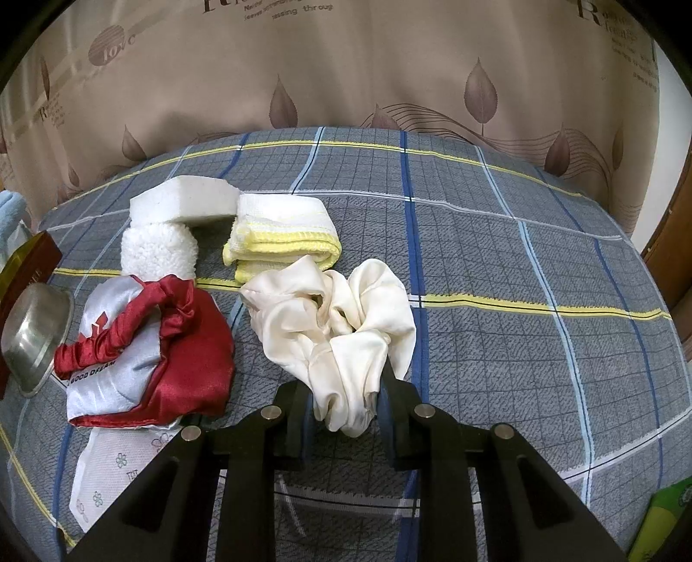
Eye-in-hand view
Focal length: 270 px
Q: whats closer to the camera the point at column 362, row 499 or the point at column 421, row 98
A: point at column 362, row 499
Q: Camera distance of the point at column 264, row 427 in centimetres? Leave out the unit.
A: 7.1
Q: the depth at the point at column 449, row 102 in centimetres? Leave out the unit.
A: 26.5
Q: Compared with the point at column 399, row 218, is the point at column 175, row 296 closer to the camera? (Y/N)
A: Y
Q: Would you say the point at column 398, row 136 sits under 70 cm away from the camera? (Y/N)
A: Y
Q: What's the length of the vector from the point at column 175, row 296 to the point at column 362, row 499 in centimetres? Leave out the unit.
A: 11.8
